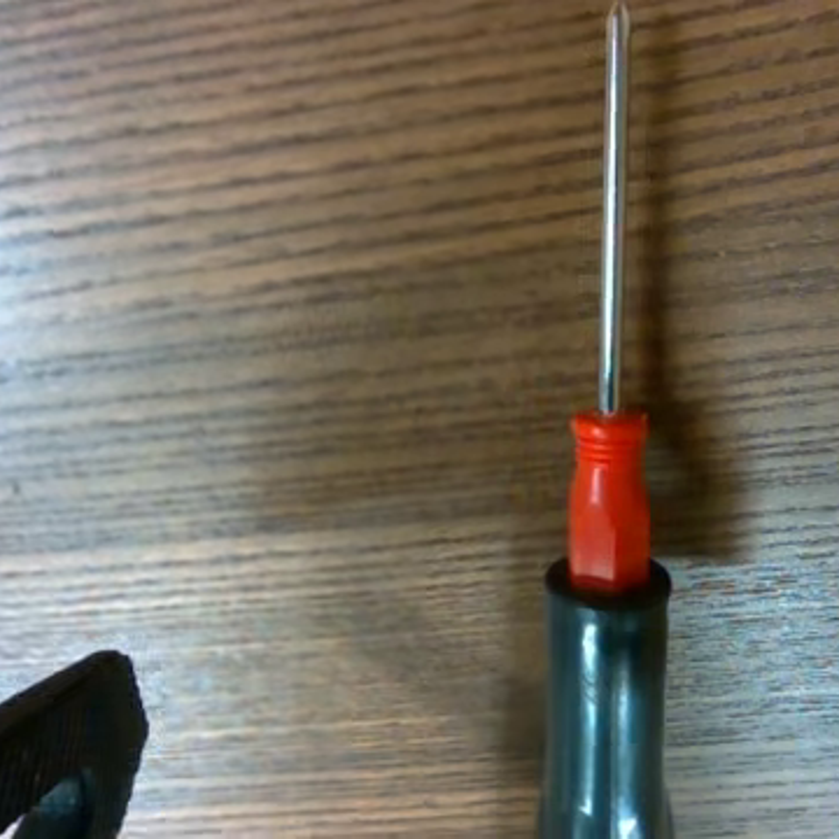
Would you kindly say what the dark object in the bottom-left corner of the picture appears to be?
Part of a black gripper finger
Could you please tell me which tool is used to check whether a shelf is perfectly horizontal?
A spirit level
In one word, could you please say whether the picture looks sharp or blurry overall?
Blurry
Gripper-to-screwdriver at column 609, row 502 alignment offset, please. (Unit: cm) Round it.
2 to the right, 2 up
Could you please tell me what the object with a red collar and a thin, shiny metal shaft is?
A screwdriver
